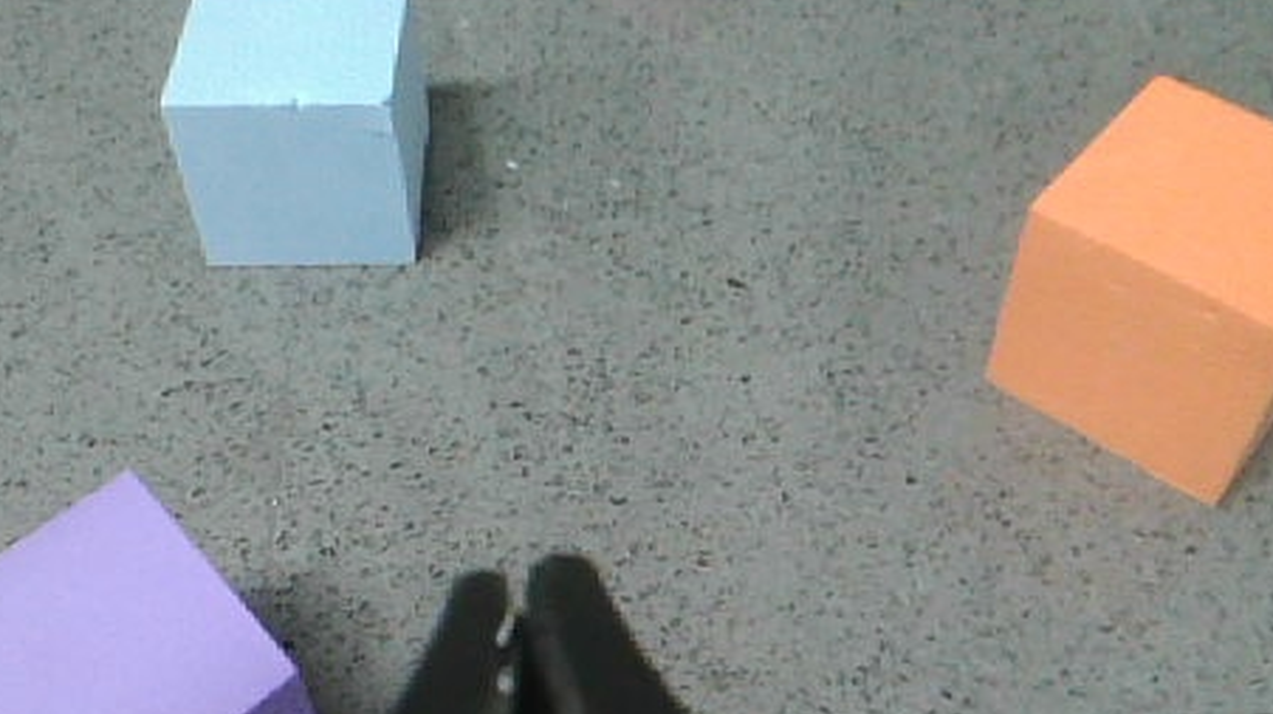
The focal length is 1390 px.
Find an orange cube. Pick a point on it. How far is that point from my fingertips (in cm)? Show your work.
Where the fingertips would meet: pixel (549, 673), depth ≈ 11.7 cm
Orange cube: pixel (1189, 266), depth ≈ 29.5 cm
Forward = object depth − fingertip depth = 29.5 − 11.7 = 17.8 cm
Right of the fingertips ≈ 13.9 cm
Down from the fingertips ≈ -3.7 cm
Total distance = √(forward² + right² + down²) = √(17.8² + 13.9² + (-3.7)²) = 22.9 cm
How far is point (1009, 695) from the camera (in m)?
0.300
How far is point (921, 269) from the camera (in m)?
0.383
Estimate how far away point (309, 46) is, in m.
0.369
